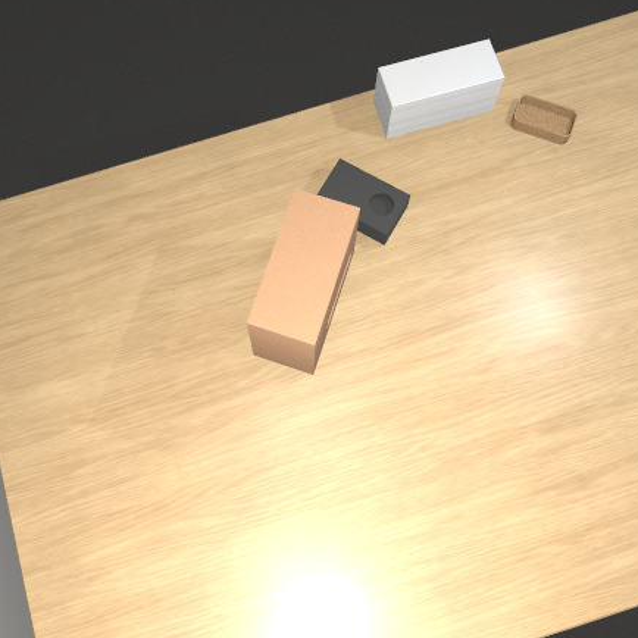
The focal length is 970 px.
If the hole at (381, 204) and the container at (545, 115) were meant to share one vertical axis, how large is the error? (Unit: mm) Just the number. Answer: 228
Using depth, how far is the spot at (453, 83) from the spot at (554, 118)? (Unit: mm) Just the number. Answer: 154
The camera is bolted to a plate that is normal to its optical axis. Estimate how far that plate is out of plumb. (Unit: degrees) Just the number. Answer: 75
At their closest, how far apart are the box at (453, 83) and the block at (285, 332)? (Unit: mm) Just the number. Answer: 149
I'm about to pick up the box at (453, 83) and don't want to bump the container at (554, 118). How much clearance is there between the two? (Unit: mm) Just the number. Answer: 25
